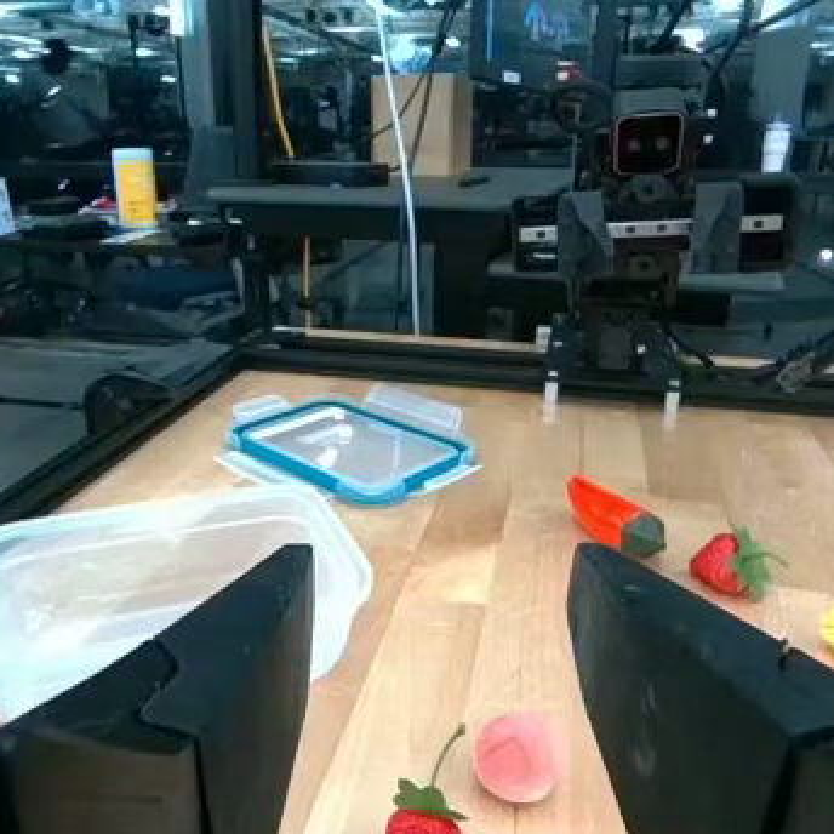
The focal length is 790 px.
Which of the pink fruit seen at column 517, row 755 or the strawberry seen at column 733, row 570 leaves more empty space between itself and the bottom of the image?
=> The strawberry.
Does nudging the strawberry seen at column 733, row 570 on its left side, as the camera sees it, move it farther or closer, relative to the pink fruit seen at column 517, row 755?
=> Farther.
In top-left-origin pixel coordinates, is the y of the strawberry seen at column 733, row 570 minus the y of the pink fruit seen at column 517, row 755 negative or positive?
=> Negative.
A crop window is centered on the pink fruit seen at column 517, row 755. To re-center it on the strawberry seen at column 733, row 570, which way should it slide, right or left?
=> Right.
